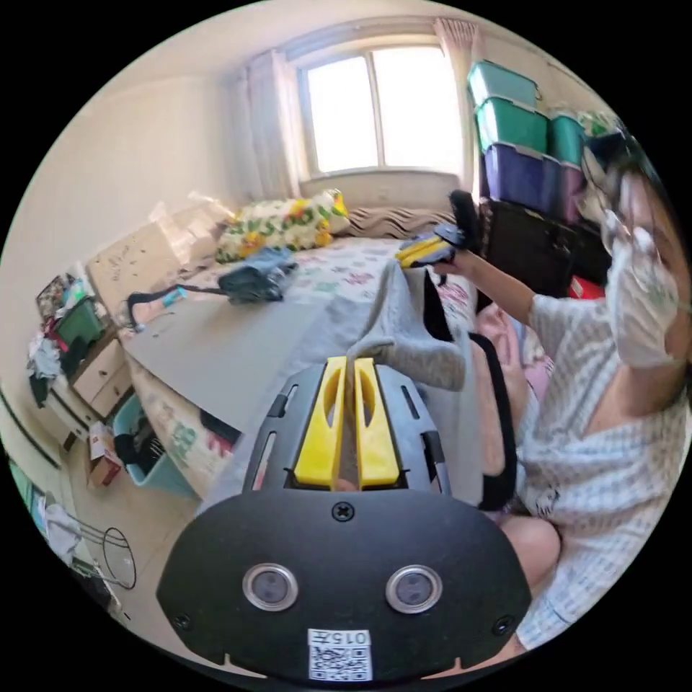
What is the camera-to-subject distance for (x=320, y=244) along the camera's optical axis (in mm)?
1444

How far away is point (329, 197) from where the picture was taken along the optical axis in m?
1.41

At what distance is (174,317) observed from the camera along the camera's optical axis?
2.925 ft

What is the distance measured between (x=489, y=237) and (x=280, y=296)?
130.8cm

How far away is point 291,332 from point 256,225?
4.866 ft

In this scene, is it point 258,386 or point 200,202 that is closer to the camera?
point 258,386

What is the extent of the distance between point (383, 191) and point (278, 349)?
202.4 centimetres

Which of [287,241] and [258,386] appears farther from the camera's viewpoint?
[287,241]

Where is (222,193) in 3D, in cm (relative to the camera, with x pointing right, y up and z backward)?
(-156.6, 199.0, -176.0)

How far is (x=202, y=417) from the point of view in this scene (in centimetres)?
40.9

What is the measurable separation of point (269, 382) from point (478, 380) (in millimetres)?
504

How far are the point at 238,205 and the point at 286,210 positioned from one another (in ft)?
4.20

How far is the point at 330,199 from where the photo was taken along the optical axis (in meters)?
1.42

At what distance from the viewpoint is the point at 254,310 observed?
0.76m

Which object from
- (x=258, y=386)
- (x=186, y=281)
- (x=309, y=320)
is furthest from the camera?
(x=186, y=281)

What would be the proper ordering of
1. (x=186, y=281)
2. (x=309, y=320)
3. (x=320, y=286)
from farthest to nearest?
(x=186, y=281), (x=320, y=286), (x=309, y=320)

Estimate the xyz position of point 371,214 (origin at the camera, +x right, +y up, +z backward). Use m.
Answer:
(0.217, 1.254, -1.582)

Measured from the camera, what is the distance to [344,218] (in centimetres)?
152.8

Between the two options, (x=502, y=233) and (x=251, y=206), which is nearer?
(x=502, y=233)

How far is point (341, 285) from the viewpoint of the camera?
0.86m

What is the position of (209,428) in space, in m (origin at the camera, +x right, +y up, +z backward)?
(-0.321, -0.175, -0.386)

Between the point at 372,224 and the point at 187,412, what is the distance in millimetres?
1838

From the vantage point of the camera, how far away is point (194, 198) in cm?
148.8
